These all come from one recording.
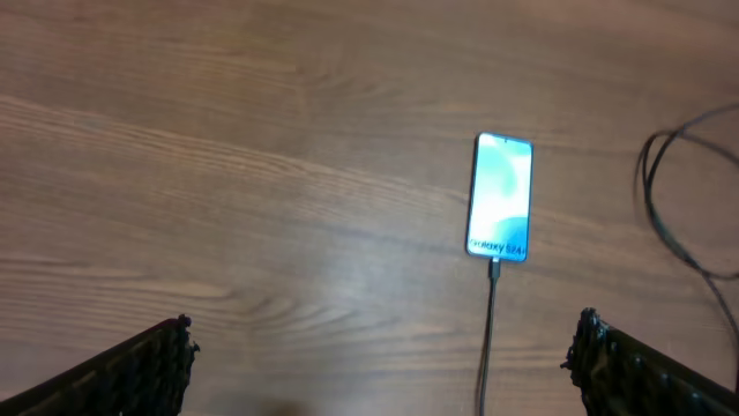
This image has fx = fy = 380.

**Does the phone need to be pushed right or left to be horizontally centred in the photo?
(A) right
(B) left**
(B) left

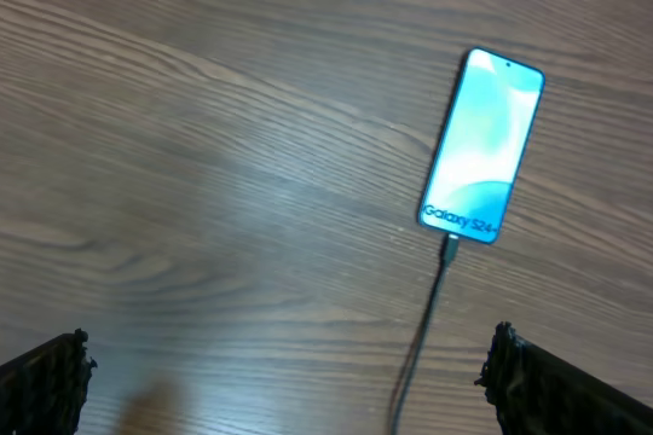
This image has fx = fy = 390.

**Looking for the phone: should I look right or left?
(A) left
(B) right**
(B) right

